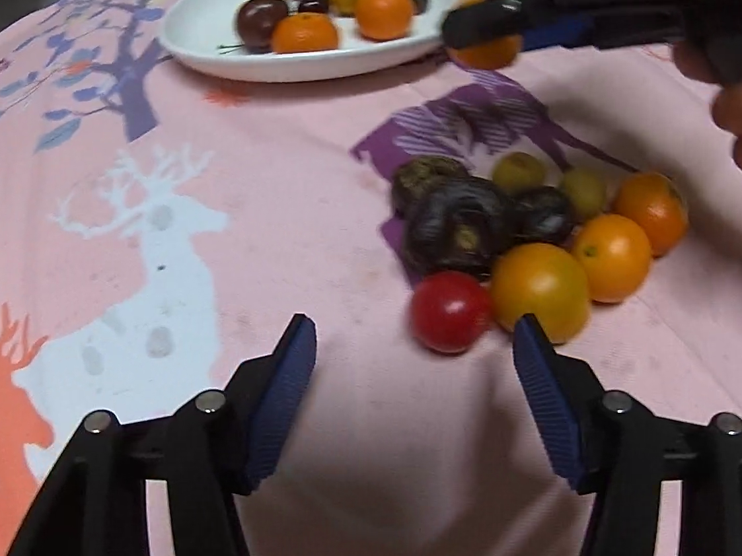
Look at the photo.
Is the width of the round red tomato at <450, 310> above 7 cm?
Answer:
no
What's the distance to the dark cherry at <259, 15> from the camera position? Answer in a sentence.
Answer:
It's roughly 24.2 cm from the lens.
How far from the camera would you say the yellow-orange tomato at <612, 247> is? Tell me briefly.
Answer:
Estimated at 14.7 cm.
